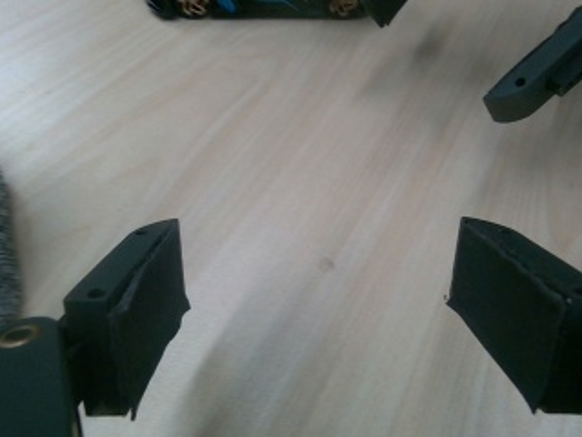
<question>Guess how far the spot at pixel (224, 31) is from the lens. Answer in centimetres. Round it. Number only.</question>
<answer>23</answer>
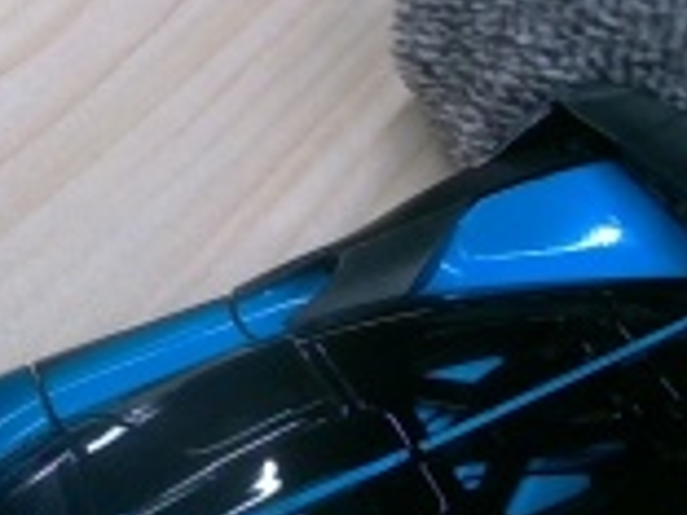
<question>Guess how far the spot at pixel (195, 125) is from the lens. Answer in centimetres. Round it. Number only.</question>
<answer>16</answer>
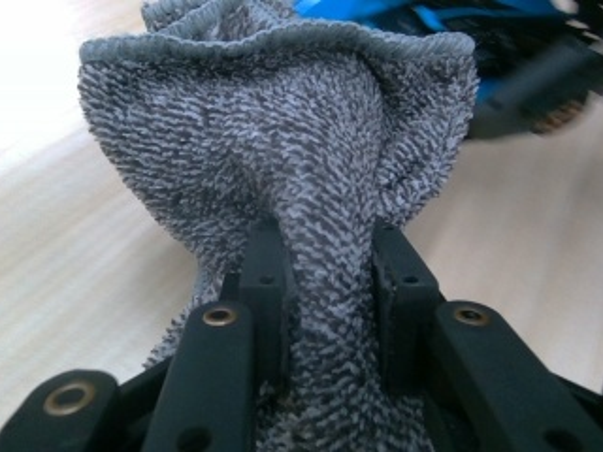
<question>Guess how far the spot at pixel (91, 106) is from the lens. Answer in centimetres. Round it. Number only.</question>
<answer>10</answer>
